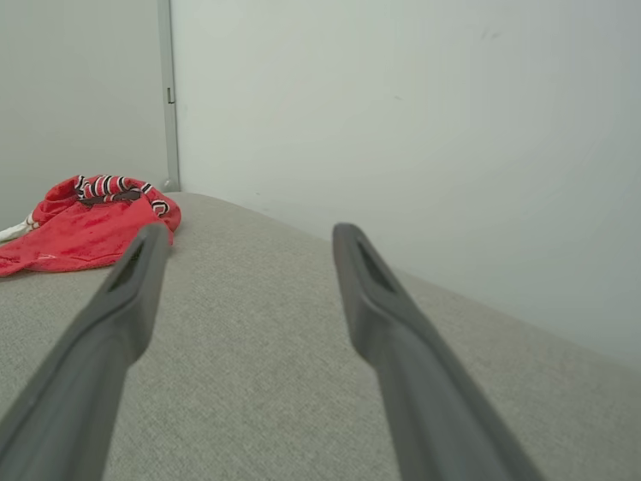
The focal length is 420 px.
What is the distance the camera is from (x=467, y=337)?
1.274 feet

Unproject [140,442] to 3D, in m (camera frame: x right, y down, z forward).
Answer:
(-0.108, 0.123, 0.245)

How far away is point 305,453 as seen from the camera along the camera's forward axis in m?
0.26

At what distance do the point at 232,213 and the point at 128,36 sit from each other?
516 mm

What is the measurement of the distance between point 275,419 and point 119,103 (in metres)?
0.80

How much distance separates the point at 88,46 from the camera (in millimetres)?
735

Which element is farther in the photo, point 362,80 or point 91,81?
point 91,81

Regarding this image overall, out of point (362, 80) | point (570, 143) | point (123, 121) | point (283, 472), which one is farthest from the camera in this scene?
point (123, 121)

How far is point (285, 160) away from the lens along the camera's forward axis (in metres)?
0.79

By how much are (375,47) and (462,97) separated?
0.490 ft

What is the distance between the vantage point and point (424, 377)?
0.241ft

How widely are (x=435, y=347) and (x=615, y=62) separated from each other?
537 millimetres

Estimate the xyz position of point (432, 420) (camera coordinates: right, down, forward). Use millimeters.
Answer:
(17, 27, 68)

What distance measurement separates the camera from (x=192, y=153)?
954mm

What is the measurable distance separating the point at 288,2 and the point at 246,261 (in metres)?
0.48

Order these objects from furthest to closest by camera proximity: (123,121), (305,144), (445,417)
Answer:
(123,121) > (305,144) > (445,417)

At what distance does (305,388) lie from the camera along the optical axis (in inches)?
11.80

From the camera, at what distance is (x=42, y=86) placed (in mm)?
692

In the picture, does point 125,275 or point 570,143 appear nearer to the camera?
point 125,275

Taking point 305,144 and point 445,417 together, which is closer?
point 445,417

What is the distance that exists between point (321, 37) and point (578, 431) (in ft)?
1.98

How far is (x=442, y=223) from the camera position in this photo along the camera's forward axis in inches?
25.45

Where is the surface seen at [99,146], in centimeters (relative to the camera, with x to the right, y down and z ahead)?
(-47.0, -20.1, 82.5)
